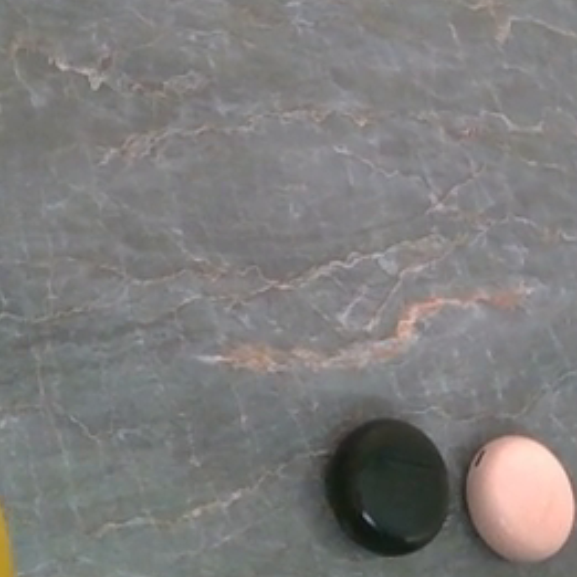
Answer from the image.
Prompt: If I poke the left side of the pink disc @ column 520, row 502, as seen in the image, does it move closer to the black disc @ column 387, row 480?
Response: no

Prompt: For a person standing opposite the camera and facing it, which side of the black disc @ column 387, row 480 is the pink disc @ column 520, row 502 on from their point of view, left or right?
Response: left

